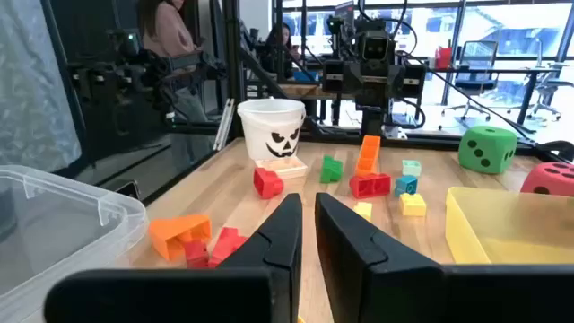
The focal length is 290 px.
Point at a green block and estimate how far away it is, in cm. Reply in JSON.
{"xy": [487, 148], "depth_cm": 56.1}
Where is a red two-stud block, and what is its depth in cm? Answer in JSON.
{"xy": [267, 183], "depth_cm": 48.2}
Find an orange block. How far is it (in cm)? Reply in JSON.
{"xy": [368, 161], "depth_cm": 56.9}
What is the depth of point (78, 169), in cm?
254.0
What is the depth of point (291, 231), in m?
0.075
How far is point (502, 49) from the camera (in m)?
4.305
